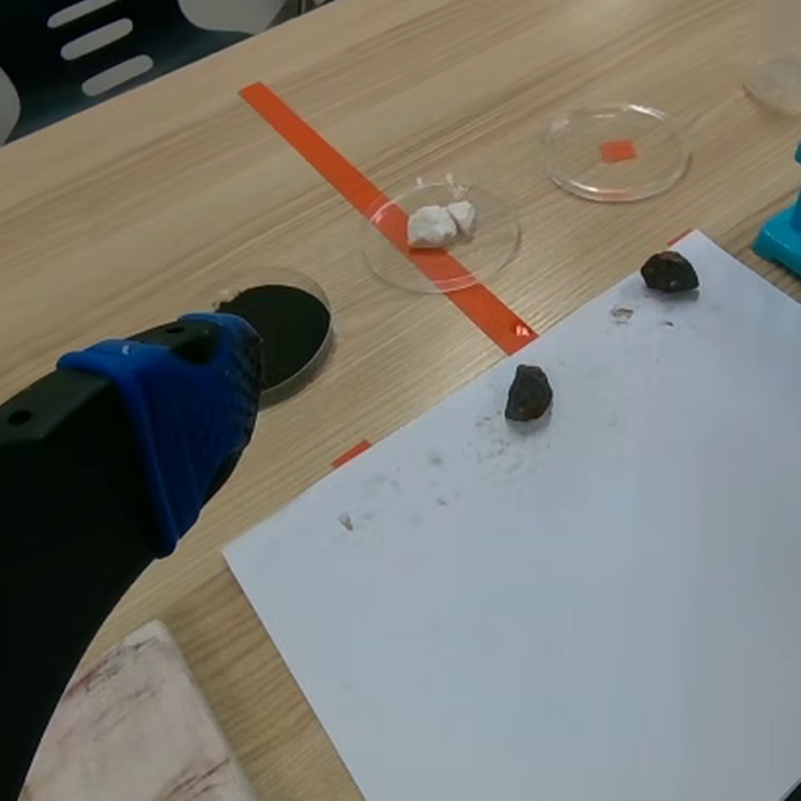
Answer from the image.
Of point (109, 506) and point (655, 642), point (109, 506) is higher.
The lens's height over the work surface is 311 millimeters.
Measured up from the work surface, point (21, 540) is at 246 millimeters.
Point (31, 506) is 247 millimeters above the work surface.
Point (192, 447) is 228 millimeters above the work surface.
